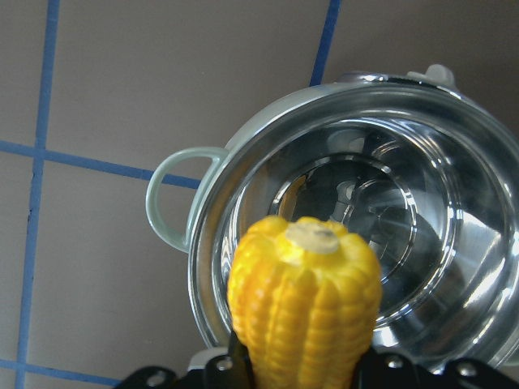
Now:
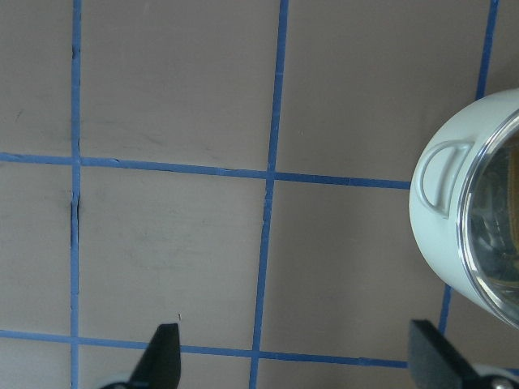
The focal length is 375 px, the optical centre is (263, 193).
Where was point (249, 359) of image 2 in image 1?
[15, 369]
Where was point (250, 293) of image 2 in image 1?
[15, 294]
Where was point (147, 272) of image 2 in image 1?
out of view
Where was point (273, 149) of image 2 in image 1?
[43, 118]
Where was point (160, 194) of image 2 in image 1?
out of view
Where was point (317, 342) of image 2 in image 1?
[97, 359]
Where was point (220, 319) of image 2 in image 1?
out of view
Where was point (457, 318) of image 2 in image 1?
hidden
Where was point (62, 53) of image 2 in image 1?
out of view
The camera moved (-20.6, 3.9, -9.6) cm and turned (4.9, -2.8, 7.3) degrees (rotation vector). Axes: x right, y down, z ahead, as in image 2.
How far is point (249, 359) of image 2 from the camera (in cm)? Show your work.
Match in image 1: (15, 369)
Lens distortion: small
With the camera's turn undone = (15, 369) rotated by (-4.9, 2.8, -7.3) degrees = (56, 434)
Disparity in x = 56 − 249 = -193 px
Pixels from centre = 56 − 263 = -207 px
Depth = (focal length × move right − pixels from centre × move ahead) / disparity = (375 × (-20.6) − (-207) × (-9.6)) / (-193) = (-7725 − 1987.2) / (-193) = -9712.2 / (-193) = 50.3 cm
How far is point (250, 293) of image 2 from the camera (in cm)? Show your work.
Match in image 1: (15, 294)
Lens distortion: small
With the camera's turn undone = (15, 294) rotated by (-4.9, 2.8, -7.3) degrees = (50, 356)
Disparity in x = 50 − 250 = -200 px
Pixels from centre = 50 − 263 = -213 px
Depth = (focal length × move right − pixels from centre × move ahead) / disparity = (375 × (-20.6) − (-213) × (-9.6)) / (-200) = (-7725 − 2044.8) / (-200) = -9769.8 / (-200) = 48.8 cm
